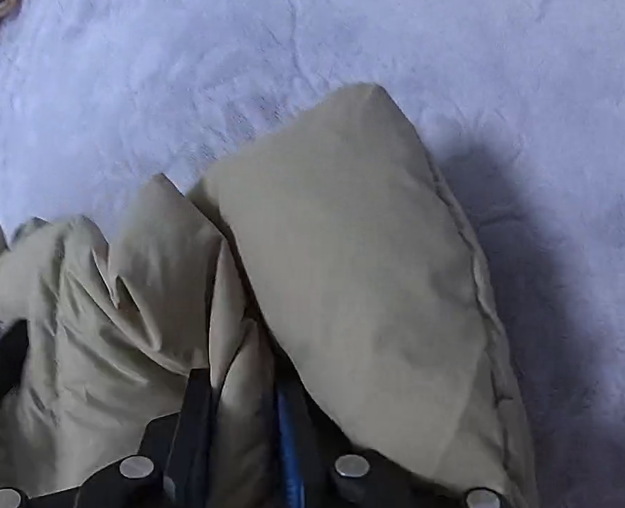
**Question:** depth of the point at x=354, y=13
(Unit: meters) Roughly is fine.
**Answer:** 0.16 meters

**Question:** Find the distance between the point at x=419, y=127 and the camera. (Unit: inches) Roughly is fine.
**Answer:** 6 inches

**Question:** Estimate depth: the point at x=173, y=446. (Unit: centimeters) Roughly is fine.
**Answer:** 8 centimeters

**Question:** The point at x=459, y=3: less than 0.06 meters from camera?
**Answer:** no

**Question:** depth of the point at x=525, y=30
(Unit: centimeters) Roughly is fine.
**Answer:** 13 centimeters

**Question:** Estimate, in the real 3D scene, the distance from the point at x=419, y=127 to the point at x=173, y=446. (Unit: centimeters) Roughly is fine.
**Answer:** 13 centimeters

